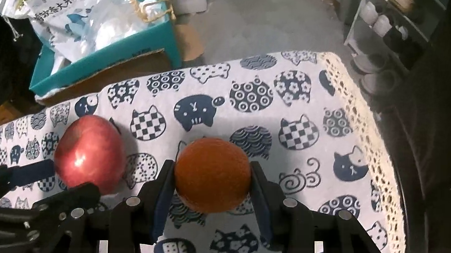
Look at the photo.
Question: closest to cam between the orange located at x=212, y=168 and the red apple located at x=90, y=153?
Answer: The orange.

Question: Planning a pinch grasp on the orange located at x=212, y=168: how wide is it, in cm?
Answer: 4.1 cm.

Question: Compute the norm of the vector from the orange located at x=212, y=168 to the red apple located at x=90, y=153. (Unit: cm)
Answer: 9.7 cm.

